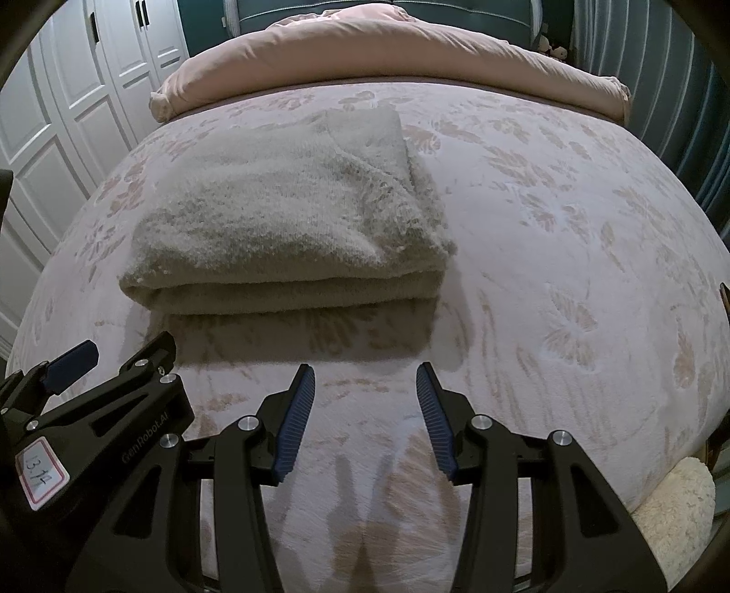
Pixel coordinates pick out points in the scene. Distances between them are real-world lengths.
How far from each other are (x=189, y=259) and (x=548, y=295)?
0.863 ft

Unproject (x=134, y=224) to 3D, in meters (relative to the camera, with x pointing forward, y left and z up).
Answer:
(0.272, 0.309, 0.099)

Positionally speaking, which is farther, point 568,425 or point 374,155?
point 374,155

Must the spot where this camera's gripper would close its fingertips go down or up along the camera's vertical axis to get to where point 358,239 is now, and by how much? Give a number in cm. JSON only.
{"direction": "up", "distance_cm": 7.2}

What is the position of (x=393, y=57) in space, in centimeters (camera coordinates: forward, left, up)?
(52.0, -6.9, 61.6)

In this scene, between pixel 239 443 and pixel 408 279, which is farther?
pixel 408 279

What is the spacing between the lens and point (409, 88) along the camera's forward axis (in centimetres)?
49.4

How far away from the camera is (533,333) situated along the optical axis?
0.175 m

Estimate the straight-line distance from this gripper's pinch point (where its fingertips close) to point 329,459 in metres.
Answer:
0.059

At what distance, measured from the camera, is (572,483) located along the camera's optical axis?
0.151ft

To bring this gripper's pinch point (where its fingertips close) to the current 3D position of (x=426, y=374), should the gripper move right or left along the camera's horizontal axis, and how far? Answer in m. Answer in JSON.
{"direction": "right", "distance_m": 0.024}

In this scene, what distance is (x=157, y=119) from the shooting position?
0.542 meters

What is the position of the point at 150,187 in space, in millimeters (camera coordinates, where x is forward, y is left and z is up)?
(323, 342, 177)

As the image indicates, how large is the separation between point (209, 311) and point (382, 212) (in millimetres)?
142

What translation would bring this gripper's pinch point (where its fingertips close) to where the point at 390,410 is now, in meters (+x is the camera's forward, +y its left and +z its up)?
(0.025, -0.013, -0.028)

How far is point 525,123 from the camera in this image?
15.79 inches

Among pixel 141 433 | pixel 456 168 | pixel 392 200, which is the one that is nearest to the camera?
pixel 141 433

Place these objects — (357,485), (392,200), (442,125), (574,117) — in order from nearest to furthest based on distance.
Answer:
(357,485) < (392,200) < (442,125) < (574,117)

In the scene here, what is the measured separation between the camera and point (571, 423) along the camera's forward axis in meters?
0.135

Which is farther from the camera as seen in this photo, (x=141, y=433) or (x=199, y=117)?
(x=199, y=117)

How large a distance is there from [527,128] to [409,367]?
498mm

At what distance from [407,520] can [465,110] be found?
0.579 metres

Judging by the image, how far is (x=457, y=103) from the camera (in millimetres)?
437

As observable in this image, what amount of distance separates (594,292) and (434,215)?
16.9 centimetres

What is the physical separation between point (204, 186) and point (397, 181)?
0.141 meters

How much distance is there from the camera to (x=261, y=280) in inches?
6.60

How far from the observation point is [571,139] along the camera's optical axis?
15.23 inches
